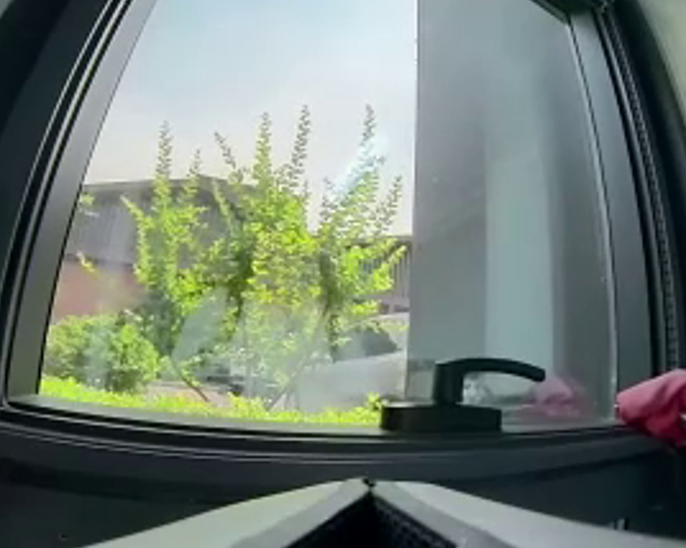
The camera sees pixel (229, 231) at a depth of 34.2 cm.
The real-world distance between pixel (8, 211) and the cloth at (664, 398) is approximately 61.8 cm.
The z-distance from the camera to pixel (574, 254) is 53.7 cm.
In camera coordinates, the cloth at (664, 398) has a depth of 35.6 cm.
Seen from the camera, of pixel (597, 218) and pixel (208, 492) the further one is pixel (597, 218).
